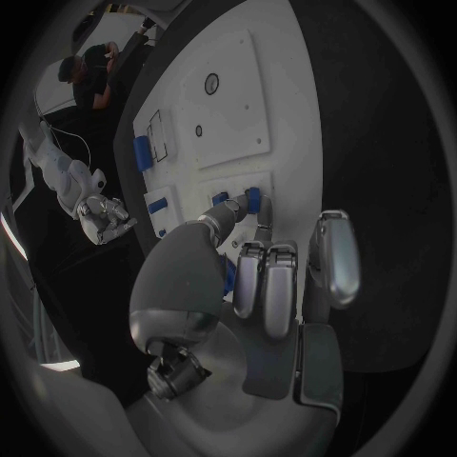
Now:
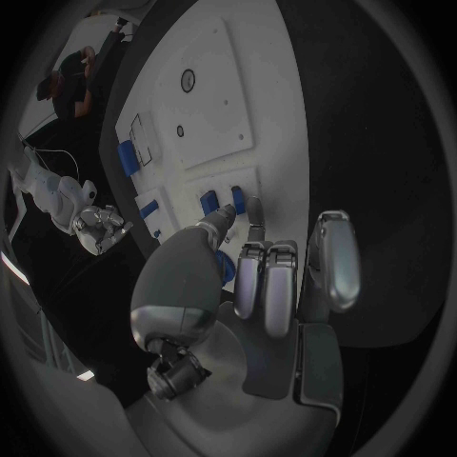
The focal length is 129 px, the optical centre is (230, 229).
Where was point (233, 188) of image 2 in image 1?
[247, 191]
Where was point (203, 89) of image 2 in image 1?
[225, 92]
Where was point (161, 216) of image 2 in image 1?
[168, 215]
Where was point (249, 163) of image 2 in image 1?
[265, 168]
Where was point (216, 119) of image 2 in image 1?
[236, 122]
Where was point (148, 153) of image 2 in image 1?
[163, 149]
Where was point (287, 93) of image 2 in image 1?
[304, 104]
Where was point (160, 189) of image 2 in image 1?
[171, 188]
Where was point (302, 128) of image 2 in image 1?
[317, 137]
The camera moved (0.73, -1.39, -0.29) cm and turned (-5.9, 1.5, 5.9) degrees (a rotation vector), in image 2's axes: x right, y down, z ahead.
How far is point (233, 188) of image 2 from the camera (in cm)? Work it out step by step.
In image 1: (247, 191)
Lens distortion: too large to triangulate
Depth by eye ≈ 13.7 cm
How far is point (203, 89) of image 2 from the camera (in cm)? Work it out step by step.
In image 1: (225, 92)
Lens distortion: too large to triangulate
Depth by eye ≈ 10.0 cm
